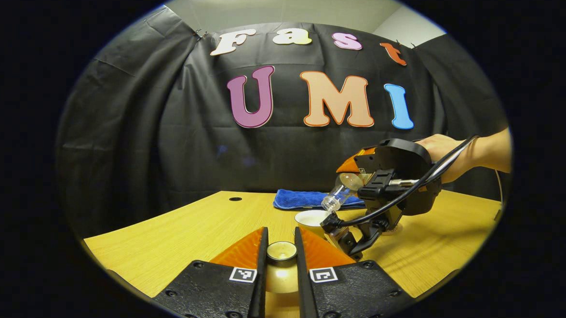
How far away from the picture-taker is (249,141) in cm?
65.8

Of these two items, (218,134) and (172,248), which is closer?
(172,248)

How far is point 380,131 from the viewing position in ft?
2.062

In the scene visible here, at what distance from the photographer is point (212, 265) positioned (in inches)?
2.44

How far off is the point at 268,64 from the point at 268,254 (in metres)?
0.844

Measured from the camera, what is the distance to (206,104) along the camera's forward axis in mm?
654

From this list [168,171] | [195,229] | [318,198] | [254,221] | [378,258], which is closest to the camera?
[378,258]

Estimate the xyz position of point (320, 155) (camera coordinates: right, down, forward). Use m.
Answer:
(0.162, -0.016, 0.645)

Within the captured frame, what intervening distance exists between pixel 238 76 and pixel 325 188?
0.748 m

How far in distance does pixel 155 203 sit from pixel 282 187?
61.8 centimetres

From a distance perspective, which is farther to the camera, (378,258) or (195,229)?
(195,229)

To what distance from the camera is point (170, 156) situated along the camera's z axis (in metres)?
0.570

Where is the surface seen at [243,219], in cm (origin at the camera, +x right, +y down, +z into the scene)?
(-10.3, 17.9, 36.2)

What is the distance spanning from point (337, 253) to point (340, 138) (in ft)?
2.033

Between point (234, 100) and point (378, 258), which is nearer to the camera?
point (378, 258)

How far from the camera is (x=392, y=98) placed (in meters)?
0.617

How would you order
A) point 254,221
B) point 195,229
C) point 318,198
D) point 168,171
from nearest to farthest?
1. point 195,229
2. point 254,221
3. point 318,198
4. point 168,171

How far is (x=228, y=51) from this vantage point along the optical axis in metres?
0.663

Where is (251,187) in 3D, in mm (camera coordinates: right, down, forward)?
(-139, 143, 669)

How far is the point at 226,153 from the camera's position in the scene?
2.173 ft

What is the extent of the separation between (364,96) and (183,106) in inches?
35.28

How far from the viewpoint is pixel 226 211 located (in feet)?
1.369

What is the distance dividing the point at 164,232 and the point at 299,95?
738 mm
